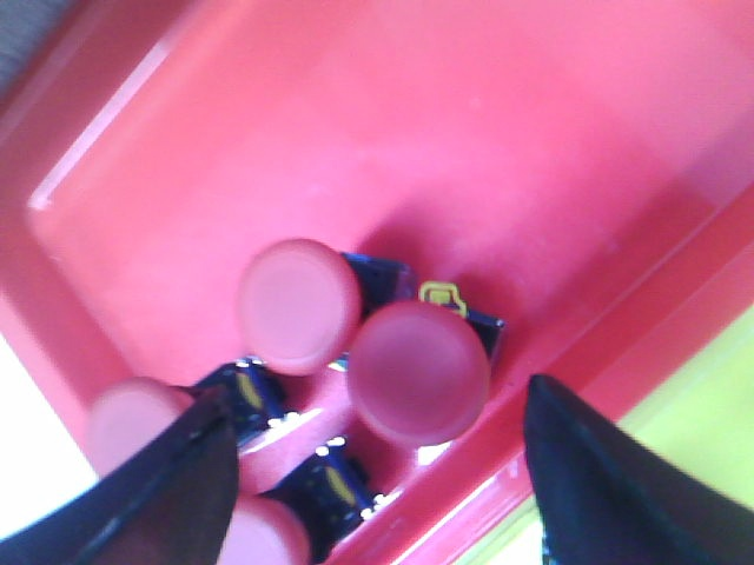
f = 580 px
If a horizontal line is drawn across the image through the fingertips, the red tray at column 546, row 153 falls above it.
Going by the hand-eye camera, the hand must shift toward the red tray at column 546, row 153 up.
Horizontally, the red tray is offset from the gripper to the right.
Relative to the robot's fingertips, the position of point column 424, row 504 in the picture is lower.
